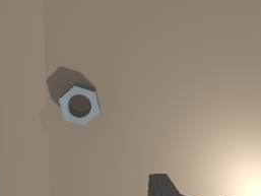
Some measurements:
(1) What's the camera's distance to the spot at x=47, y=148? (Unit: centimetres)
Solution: 22.4 cm
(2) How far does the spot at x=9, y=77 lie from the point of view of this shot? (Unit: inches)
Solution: 8.1 in
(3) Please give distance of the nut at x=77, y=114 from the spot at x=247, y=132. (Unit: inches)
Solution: 4.9 in
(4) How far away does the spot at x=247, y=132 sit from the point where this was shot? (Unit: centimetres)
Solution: 23.0 cm
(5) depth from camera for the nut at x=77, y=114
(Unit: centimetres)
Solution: 21.0 cm
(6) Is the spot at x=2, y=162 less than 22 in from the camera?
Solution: yes
